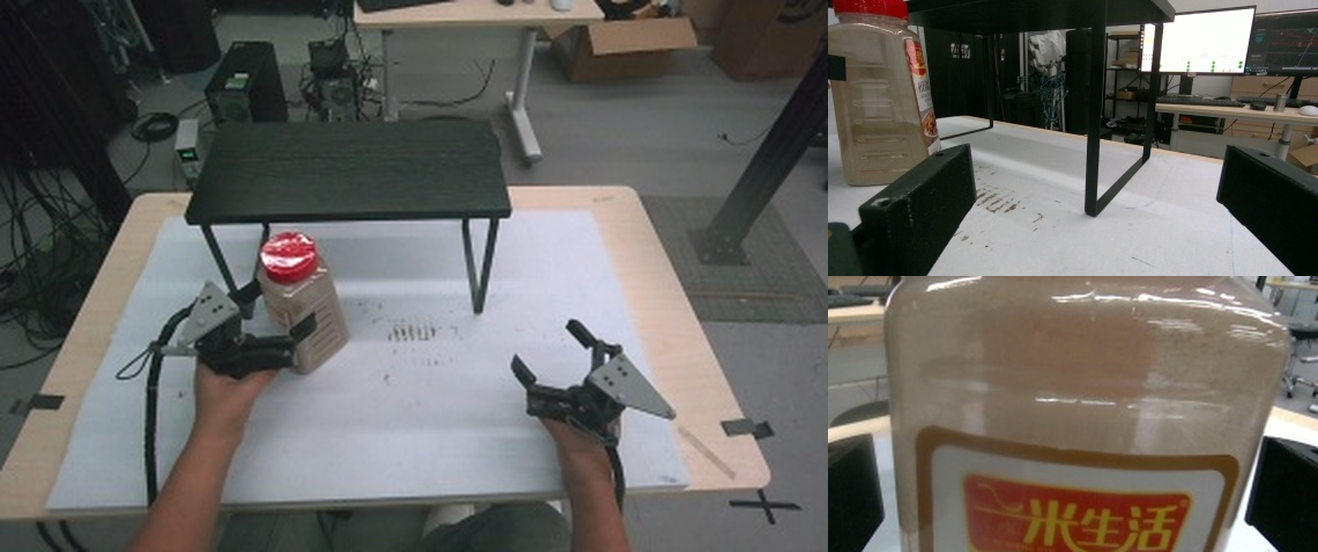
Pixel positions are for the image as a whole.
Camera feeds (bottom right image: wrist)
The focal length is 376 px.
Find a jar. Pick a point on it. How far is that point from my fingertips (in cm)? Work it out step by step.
Where the fingertips would meet: at (1059, 456), depth ≈ 11.2 cm
Jar: at (1074, 441), depth ≈ 5.8 cm
Ahead = object depth − fingertip depth = 5.8 − 11.2 = -5.4 cm
Right of the fingertips ≈ -0.3 cm
Down from the fingertips ≈ -0.5 cm
Straight-line distance = √(ahead² + right² + down²) = √((-5.4)² + (-0.3)² + (-0.5)²) = 5.4 cm
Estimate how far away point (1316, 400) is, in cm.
268.9
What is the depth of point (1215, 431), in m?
0.060
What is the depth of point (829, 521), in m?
0.074
